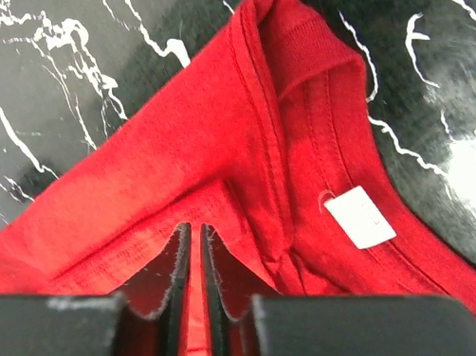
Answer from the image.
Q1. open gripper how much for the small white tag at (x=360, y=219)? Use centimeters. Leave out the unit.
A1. 1.8

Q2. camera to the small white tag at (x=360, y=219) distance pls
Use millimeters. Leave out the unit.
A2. 163

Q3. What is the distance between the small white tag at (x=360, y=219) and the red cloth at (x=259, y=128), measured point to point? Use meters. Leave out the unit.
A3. 0.060

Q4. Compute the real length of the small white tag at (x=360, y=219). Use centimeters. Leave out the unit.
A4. 2.7

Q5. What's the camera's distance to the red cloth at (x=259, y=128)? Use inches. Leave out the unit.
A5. 6.4

